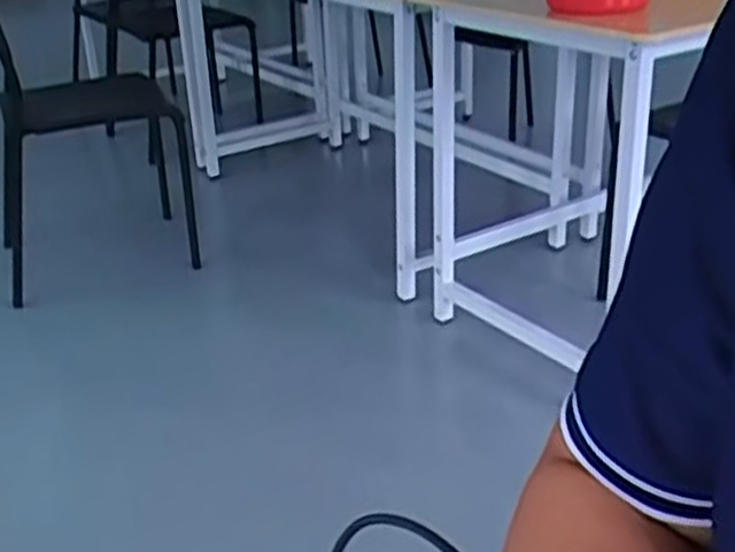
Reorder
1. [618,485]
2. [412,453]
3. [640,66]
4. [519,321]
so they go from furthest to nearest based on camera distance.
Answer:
[519,321]
[412,453]
[640,66]
[618,485]

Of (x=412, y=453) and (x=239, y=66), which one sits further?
(x=239, y=66)

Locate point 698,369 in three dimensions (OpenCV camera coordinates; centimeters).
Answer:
(10.6, 3.0, 29.0)

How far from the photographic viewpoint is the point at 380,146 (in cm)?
265.0

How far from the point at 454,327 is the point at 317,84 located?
1.134 meters

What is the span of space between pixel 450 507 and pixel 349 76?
1.534m

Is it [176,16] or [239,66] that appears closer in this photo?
[176,16]

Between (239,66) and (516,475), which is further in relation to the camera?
(239,66)

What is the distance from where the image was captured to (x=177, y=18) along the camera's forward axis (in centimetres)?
240.9

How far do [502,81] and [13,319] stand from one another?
1.458 m

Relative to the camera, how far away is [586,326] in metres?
2.081

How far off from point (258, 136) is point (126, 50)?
1.408 feet

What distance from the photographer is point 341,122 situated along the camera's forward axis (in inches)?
103.49

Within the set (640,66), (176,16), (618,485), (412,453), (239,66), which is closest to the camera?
(618,485)

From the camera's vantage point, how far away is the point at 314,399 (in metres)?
1.682

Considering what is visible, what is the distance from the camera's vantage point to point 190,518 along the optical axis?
1710 millimetres

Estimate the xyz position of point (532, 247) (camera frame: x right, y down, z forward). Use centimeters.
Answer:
(38.0, -6.5, 207.2)

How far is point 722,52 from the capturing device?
11.08 inches

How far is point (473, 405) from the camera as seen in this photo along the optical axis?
184.1cm

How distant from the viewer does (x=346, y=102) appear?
8.673 feet

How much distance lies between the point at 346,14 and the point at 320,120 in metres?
0.347

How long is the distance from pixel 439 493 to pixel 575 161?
0.821 metres

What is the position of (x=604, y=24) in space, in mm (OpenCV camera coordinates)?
(363, -384, 1363)
